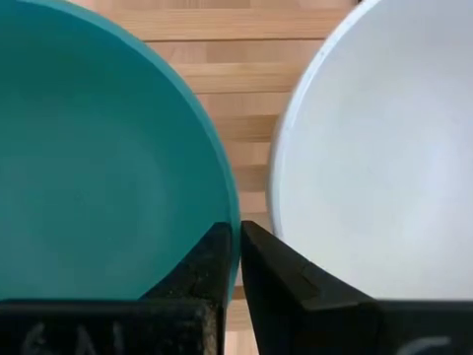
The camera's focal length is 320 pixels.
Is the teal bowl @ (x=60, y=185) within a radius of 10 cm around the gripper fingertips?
Yes.
